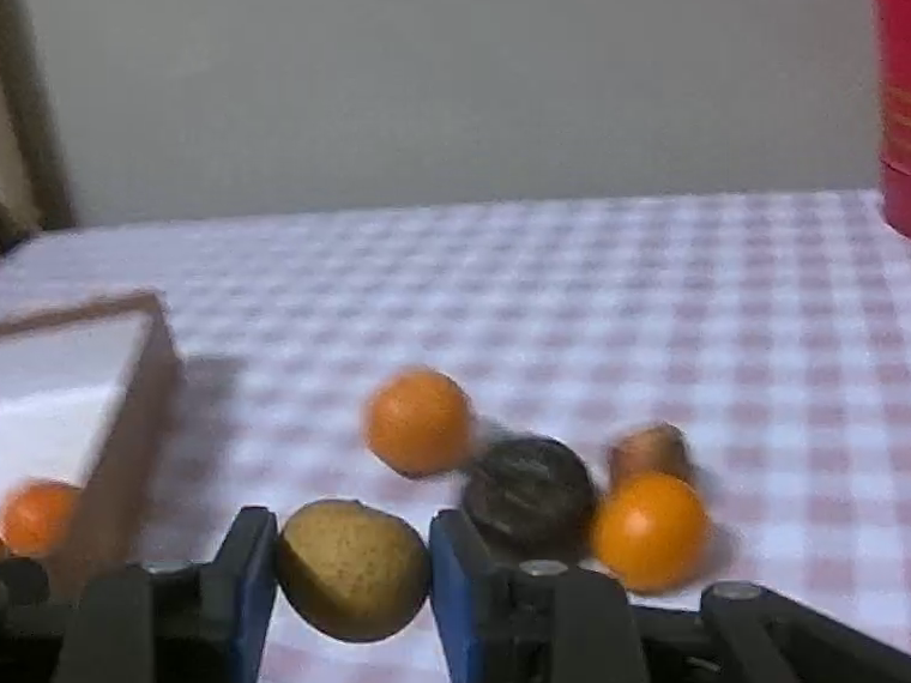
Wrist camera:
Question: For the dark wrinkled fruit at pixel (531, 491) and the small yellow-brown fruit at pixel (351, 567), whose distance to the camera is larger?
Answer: dark wrinkled fruit

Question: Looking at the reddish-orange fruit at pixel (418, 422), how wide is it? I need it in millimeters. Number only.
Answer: 38

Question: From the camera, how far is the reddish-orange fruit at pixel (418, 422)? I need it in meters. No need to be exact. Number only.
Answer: 0.31

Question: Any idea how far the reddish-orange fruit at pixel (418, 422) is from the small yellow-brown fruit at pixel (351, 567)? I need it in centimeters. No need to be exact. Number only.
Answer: 18

